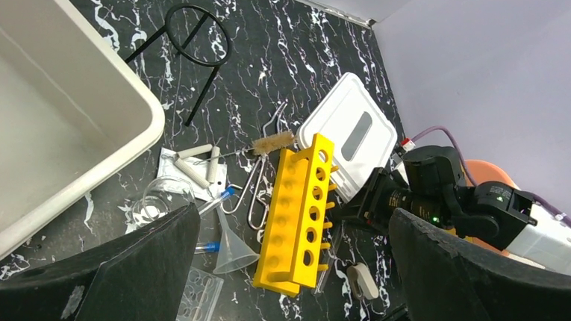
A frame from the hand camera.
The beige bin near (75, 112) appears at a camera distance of 35.5 cm.
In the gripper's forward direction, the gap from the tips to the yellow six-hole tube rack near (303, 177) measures 23.3 cm.
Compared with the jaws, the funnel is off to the left.
